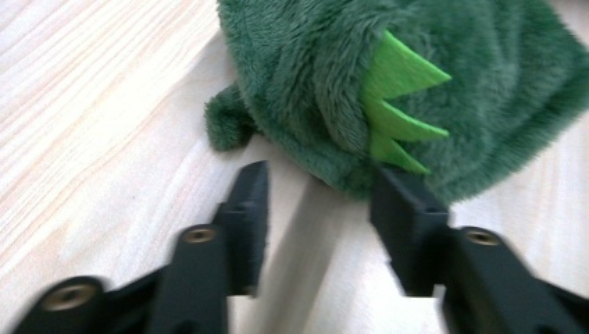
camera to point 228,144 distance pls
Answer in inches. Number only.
6
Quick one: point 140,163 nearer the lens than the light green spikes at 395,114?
nope
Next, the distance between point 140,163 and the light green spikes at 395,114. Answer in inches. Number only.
5
